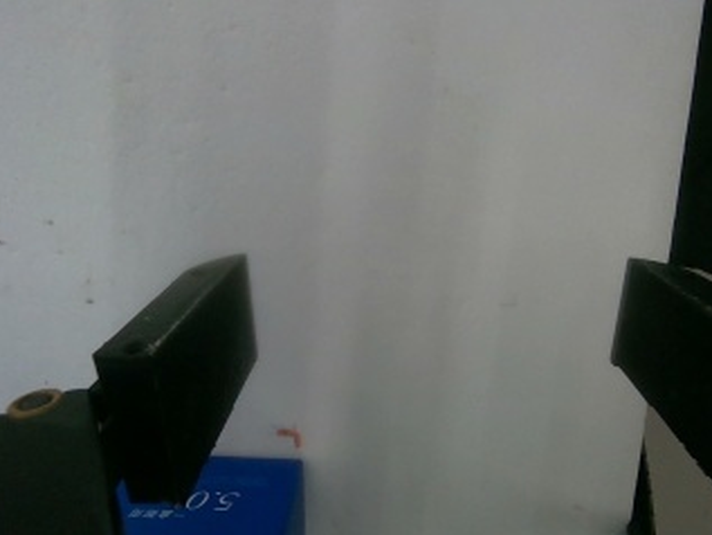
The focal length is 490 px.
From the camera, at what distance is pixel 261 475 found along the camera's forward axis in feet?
0.629

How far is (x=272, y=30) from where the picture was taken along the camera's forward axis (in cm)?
16.9

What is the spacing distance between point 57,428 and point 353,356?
5.22 inches

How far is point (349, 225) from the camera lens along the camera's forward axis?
0.594 ft

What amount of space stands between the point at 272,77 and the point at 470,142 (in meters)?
0.073

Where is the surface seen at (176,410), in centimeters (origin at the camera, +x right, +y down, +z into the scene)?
(-2.7, 2.2, 7.5)

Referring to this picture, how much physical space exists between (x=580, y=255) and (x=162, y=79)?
164mm

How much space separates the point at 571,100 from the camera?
0.169 meters

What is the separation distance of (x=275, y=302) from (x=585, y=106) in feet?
0.441

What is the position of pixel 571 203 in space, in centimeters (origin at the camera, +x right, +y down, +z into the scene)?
(8.0, -2.4, 17.6)

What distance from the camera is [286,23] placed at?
6.64 inches

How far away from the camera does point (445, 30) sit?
0.167 metres

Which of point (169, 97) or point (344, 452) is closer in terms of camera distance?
point (169, 97)

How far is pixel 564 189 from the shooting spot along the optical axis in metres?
0.175

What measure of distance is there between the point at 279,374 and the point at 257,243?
0.170 ft

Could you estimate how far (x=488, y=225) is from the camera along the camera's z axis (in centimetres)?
17.9

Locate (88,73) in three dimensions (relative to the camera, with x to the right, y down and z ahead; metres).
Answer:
(-0.093, -0.068, 0.175)

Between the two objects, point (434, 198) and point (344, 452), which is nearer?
point (434, 198)

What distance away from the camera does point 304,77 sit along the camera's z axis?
17.2 cm

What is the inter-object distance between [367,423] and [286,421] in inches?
1.27
